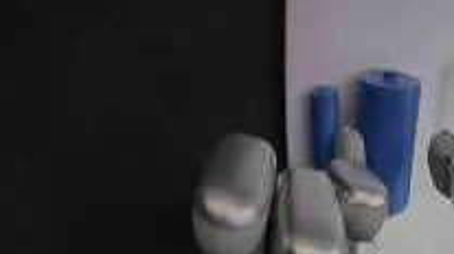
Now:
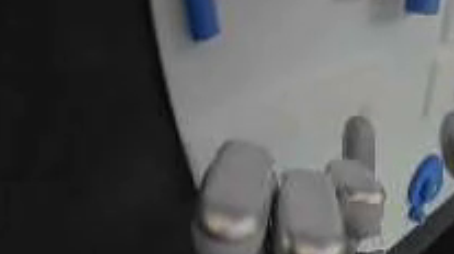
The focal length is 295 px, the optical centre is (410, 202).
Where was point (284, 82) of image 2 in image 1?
[385, 227]
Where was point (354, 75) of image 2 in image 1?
[438, 218]
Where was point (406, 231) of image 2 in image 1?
out of view
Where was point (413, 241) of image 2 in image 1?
out of view
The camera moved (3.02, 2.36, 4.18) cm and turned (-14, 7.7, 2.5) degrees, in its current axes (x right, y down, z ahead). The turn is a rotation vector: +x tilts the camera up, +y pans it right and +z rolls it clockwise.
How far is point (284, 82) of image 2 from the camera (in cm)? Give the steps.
Same point in image 1: (385, 227)
Lens distortion: too large to triangulate
Estimated depth ≈ 16.5 cm
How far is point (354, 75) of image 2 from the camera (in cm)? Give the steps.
Same point in image 1: (438, 218)
Lens distortion: too large to triangulate
Estimated depth ≈ 20.5 cm
